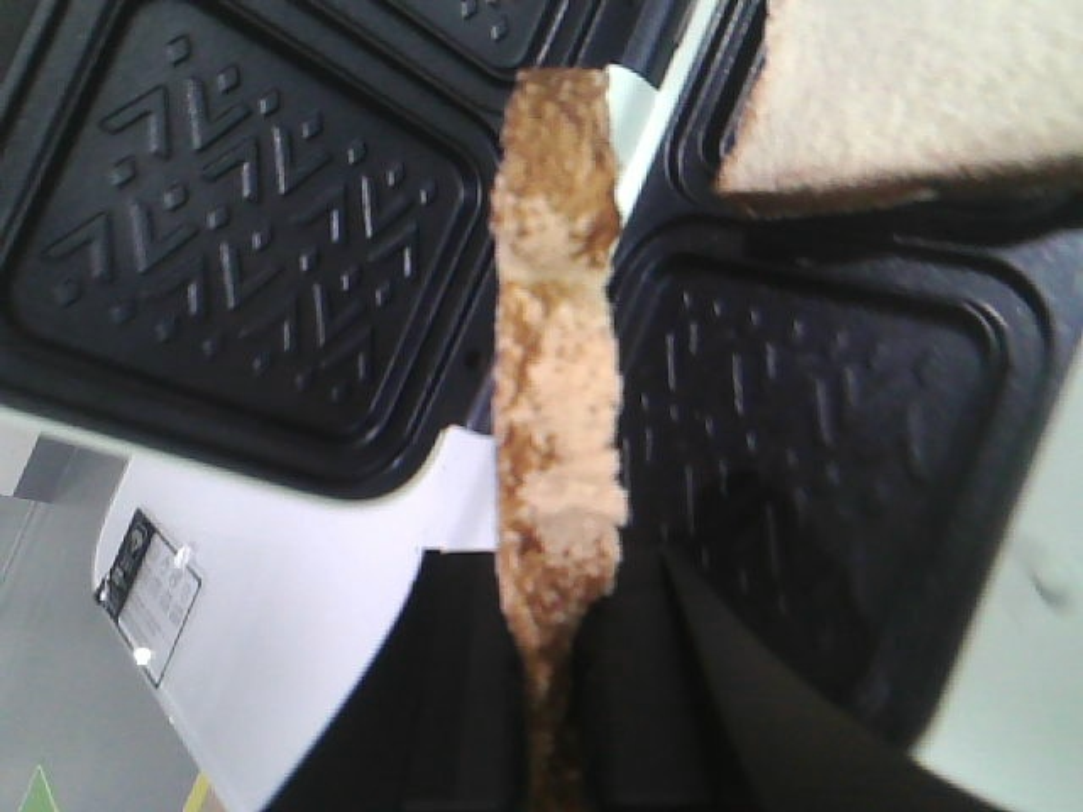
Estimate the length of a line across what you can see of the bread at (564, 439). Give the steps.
Real size ≈ 1.3 cm
Edges: (498, 441), (613, 439)
Apparent size = √((613 − 498)² + (441 − 439)²) = 115 px
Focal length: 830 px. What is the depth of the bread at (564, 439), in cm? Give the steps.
Distance = focal length × real size ÷ apparent size = 830 × 1.3 ÷ 115 = 9.4 cm
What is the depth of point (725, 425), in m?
0.230
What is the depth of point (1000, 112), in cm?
19.7
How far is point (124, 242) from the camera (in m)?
0.222
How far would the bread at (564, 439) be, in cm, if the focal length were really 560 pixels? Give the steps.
Distance = focal length × real size ÷ apparent size = 560 × 1.3 ÷ 115 = 6.3 cm
